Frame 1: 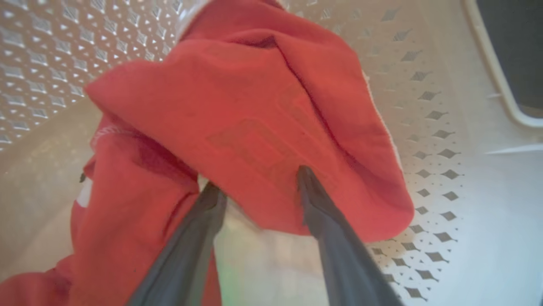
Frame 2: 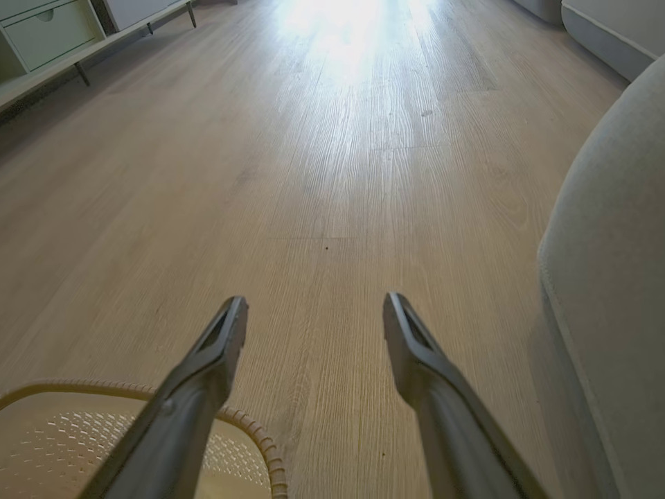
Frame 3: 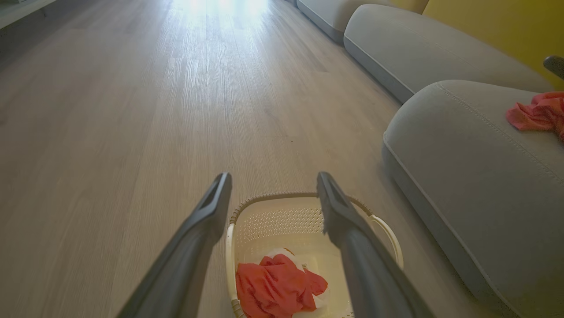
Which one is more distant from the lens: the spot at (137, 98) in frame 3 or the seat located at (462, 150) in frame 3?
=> spot at (137, 98) in frame 3
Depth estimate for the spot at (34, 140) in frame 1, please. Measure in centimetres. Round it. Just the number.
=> 12
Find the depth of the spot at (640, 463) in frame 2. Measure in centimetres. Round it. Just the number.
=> 22
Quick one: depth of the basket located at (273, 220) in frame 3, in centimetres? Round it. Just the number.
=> 48
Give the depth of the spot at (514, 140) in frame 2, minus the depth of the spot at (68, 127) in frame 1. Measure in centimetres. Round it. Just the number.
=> 63
